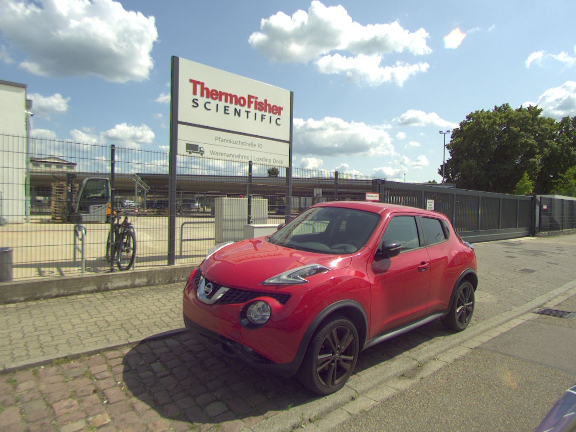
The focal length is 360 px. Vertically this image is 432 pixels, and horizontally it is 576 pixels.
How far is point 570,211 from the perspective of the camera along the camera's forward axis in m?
22.6

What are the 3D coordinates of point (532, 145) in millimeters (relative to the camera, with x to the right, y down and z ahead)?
(28422, -7954, 41758)

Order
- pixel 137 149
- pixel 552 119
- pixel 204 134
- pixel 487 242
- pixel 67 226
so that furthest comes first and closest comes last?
pixel 552 119, pixel 487 242, pixel 67 226, pixel 204 134, pixel 137 149

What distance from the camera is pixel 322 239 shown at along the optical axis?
3804mm

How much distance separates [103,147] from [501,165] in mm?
41776

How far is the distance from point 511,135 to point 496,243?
94.9 ft

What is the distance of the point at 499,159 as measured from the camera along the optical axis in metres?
40.0

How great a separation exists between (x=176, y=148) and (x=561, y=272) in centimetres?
941

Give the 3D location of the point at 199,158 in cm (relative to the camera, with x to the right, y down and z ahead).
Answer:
(-152, -96, 620)

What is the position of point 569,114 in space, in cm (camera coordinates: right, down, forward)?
(3145, -1094, 4008)

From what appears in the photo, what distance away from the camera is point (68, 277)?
605 cm

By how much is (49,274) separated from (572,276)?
36.4ft

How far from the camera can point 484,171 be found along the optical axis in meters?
38.0

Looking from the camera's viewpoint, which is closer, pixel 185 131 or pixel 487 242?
pixel 185 131

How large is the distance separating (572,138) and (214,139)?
44995mm

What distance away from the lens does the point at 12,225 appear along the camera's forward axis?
45.1ft

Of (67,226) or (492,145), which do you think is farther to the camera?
(492,145)

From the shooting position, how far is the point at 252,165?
7.11m

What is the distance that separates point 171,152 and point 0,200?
12.6 meters

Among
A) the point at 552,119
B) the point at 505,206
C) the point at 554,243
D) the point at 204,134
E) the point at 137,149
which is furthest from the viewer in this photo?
the point at 552,119

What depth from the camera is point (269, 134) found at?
887 centimetres

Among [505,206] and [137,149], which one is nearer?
[137,149]

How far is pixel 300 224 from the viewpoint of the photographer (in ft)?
14.3
